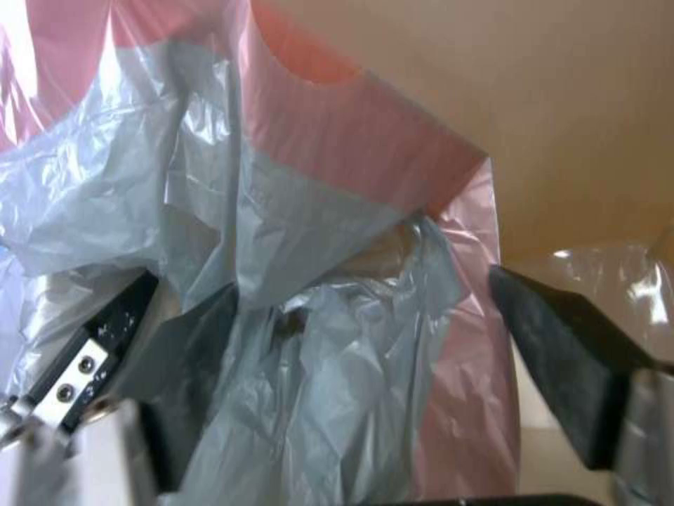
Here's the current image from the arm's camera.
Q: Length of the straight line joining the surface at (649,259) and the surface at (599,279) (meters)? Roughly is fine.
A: 0.05
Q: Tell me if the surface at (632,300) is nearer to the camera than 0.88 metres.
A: Yes.
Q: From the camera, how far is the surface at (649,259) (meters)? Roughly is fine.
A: 0.37
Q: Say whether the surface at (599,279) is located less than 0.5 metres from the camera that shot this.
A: Yes.
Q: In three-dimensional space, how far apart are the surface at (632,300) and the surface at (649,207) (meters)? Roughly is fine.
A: 0.08
